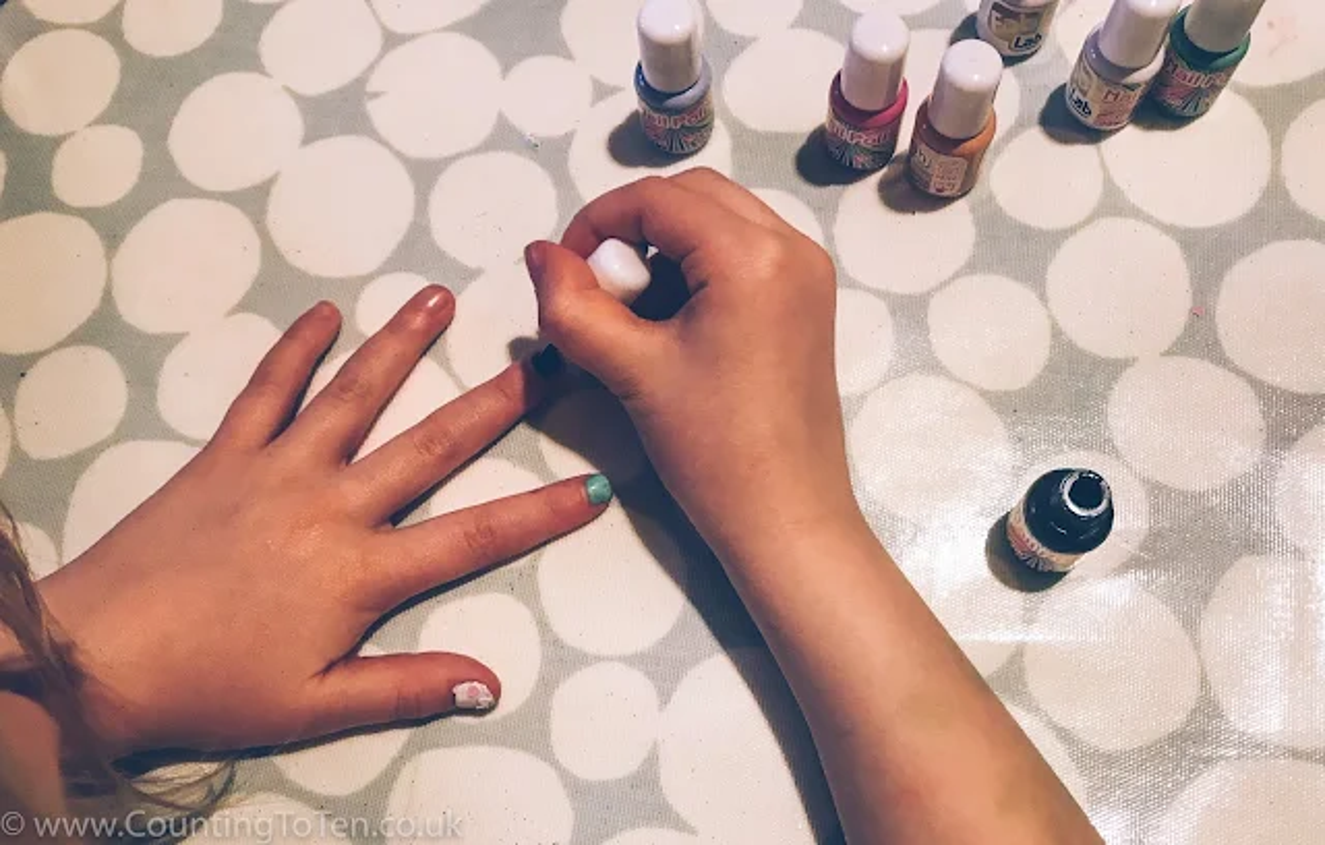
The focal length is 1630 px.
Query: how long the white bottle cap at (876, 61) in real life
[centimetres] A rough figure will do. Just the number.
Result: 3
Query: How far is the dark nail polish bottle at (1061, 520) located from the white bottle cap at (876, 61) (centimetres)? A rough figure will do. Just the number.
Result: 13
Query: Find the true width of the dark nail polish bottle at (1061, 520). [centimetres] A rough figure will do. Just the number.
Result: 2
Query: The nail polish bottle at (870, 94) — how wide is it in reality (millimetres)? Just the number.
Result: 21
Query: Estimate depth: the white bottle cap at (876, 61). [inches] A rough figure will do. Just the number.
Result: 17
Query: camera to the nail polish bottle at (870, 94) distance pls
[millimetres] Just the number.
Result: 444
